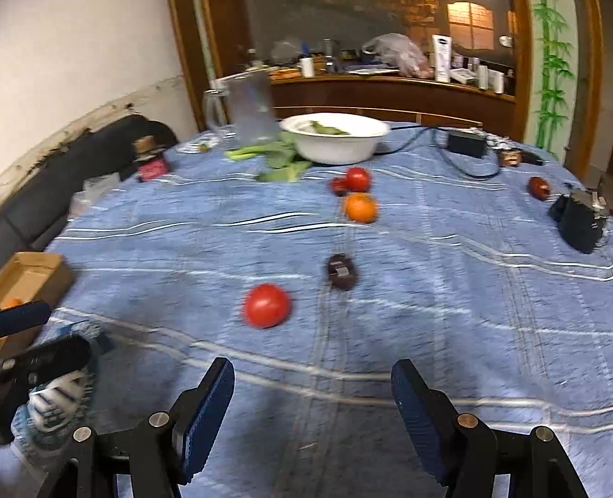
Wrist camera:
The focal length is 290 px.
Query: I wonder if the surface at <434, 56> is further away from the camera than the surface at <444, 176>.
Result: Yes.
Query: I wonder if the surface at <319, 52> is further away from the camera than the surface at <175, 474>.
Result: Yes.
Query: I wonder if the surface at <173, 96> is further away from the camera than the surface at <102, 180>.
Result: Yes.
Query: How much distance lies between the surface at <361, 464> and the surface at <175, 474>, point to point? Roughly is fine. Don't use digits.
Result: Four inches.
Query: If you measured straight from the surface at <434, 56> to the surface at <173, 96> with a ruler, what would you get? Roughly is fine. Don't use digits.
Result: Fifty-six inches.
